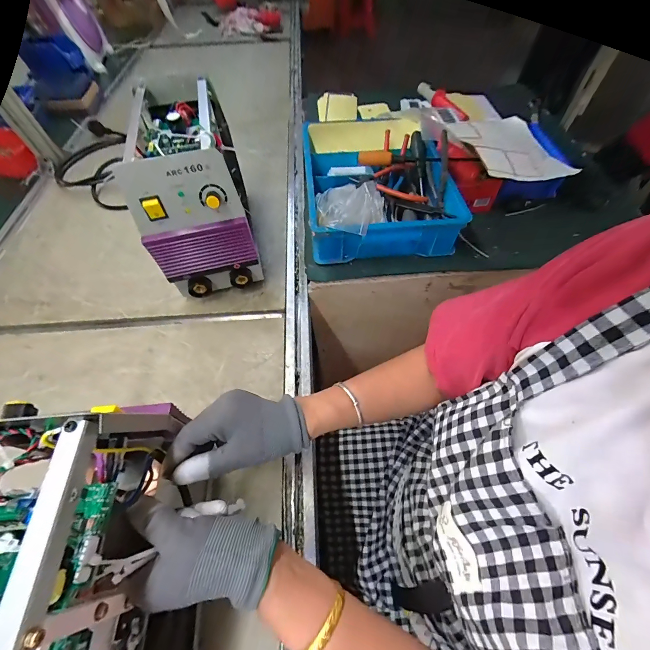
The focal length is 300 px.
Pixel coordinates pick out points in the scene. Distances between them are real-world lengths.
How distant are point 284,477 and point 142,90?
649mm

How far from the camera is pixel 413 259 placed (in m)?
0.58

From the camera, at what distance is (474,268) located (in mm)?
556

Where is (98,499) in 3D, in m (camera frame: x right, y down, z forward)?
(-0.171, 0.131, 0.230)

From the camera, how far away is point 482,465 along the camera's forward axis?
250 millimetres

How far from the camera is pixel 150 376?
485 millimetres

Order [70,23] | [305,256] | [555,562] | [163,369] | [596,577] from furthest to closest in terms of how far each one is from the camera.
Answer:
[70,23]
[305,256]
[163,369]
[555,562]
[596,577]

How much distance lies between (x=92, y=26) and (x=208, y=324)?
1.41 m

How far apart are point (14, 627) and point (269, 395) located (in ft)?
1.04

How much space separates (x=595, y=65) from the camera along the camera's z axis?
148.7 cm

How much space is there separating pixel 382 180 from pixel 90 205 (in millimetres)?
668

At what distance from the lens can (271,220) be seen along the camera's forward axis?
672mm

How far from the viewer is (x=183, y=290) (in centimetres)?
54.5

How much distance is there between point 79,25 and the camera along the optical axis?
105.0 cm

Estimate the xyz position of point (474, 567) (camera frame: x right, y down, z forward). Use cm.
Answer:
(12.5, 20.2, 25.4)

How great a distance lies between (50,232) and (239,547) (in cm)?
77.8

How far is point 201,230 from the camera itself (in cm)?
44.7

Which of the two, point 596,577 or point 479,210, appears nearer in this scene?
point 596,577

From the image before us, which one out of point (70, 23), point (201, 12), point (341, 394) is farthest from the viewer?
point (201, 12)

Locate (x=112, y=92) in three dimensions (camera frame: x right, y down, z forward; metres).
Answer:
(-0.765, -0.839, 1.097)

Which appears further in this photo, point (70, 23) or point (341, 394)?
point (70, 23)

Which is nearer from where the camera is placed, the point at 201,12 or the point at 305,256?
the point at 305,256

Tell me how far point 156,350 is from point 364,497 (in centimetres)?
43.2
